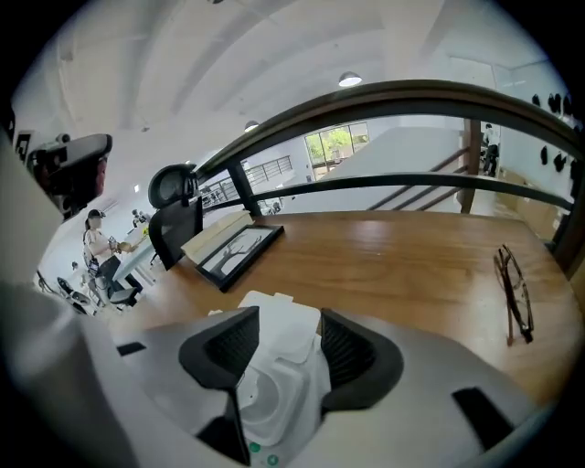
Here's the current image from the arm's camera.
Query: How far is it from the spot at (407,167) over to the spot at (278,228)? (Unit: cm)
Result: About 173.9 cm.
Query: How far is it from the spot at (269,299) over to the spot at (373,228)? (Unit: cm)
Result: About 22.4 cm.
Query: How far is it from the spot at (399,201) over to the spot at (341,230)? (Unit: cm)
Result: About 172.0 cm.
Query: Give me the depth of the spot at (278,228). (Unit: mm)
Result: About 333 mm.
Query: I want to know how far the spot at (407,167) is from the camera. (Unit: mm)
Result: About 1190 mm.
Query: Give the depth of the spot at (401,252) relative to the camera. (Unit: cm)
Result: About 17.8 cm.
